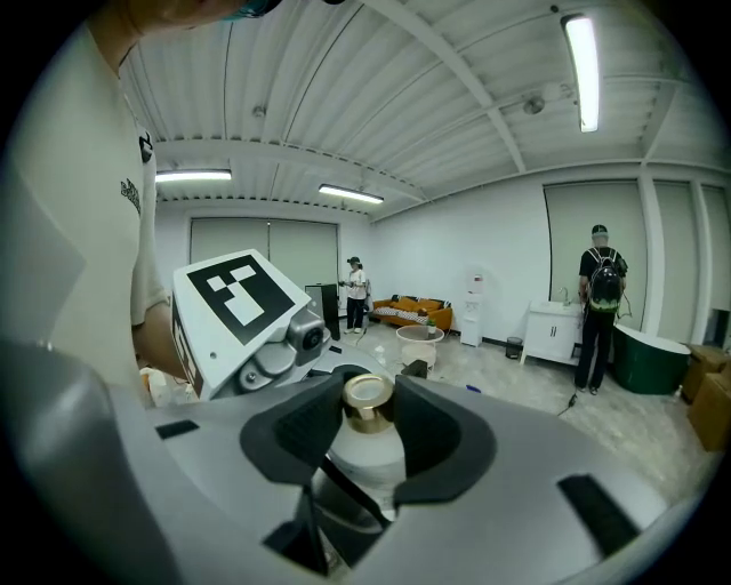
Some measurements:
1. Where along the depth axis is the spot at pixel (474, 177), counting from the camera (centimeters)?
About 239 cm.
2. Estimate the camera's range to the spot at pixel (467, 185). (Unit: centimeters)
Close to 253 cm.
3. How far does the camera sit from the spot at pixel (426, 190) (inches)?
The spot at pixel (426, 190) sits about 128 in away.
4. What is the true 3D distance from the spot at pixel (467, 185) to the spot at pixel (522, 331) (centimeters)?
About 267 cm, straight-line.
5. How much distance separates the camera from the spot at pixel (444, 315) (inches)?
I'd say 126 in.
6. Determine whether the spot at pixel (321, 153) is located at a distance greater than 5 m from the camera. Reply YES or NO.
NO.
